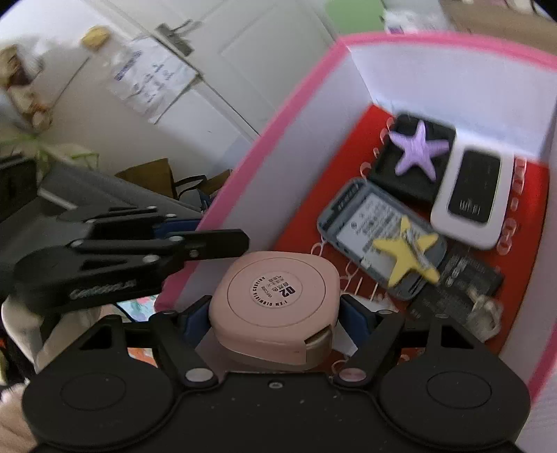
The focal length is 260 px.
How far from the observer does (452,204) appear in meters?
0.16

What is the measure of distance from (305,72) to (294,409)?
1.49 metres

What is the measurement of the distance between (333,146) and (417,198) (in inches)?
3.88

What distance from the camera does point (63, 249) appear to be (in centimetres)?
10.1

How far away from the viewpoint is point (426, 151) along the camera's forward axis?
174 mm

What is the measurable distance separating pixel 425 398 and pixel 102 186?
2.756ft

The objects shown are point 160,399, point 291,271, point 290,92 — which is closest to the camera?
point 160,399

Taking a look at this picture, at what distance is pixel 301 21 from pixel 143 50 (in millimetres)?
826

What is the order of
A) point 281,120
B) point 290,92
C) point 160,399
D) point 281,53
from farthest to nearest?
point 290,92 > point 281,53 > point 281,120 > point 160,399

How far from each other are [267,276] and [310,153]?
0.14m

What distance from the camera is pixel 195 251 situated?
0.15 metres

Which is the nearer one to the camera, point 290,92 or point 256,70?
point 256,70

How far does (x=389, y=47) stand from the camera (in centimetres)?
16.3

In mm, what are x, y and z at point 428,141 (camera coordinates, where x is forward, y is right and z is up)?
(179, 130, 86)

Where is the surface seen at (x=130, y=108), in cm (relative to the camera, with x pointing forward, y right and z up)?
(81.2, -57.2, 53.6)

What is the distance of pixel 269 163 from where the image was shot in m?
0.20

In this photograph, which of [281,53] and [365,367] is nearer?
[365,367]

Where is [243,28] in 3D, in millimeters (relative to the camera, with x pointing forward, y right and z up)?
(874, -143, 981)

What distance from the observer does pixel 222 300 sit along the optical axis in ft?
0.38

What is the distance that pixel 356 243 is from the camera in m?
0.18

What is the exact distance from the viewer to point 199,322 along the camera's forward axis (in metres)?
0.11

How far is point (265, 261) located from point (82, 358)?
96 millimetres

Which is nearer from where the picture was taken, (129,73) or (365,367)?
(365,367)
